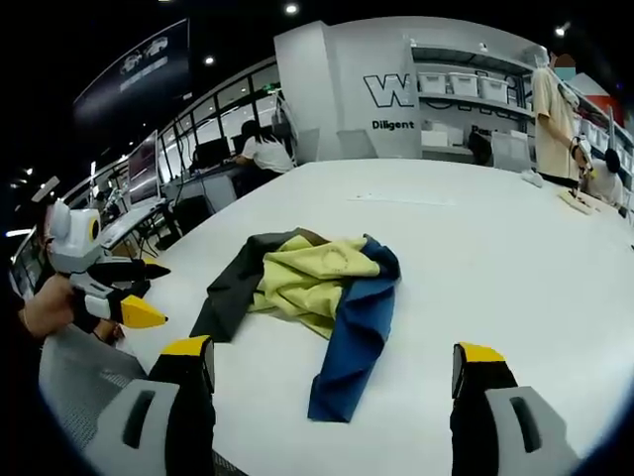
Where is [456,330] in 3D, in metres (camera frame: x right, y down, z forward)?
(0.140, 0.090, 0.188)

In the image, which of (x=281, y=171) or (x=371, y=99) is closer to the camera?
(x=281, y=171)

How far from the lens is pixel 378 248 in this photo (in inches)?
11.25

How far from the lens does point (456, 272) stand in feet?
0.862

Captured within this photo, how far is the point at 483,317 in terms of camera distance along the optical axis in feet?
0.622

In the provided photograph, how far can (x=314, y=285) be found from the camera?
249mm

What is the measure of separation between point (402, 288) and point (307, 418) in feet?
0.635

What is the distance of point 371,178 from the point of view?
696mm

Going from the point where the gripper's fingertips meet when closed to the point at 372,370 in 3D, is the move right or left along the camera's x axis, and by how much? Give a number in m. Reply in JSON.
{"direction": "right", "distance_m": 0.031}

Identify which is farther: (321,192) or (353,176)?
(353,176)

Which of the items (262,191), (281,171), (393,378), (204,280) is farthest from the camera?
(281,171)

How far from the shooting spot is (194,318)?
0.843 feet

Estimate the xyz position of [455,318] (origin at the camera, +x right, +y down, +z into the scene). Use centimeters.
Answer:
(14.6, 8.1, 20.1)

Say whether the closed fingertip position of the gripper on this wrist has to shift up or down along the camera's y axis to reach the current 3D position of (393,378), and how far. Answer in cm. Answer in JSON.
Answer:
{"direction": "down", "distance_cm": 6.5}

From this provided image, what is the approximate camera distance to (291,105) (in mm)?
2139

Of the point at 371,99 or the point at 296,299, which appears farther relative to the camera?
the point at 371,99

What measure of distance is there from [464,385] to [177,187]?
11.906ft

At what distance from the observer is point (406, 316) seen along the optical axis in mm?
220

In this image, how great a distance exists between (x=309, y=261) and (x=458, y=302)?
7.65 inches

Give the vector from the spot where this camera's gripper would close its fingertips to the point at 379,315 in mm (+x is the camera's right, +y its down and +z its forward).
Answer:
(36, 8, 59)

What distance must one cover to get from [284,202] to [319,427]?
577 millimetres

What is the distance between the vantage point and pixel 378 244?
0.325 meters

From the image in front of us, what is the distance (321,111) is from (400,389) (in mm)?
2652

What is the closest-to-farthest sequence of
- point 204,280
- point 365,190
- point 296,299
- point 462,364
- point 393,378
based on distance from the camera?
point 462,364 < point 393,378 < point 296,299 < point 204,280 < point 365,190

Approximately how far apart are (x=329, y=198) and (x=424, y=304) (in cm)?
42.4

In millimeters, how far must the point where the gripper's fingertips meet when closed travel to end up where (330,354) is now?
56

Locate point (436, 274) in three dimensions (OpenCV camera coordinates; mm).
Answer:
(152, 36, 268)
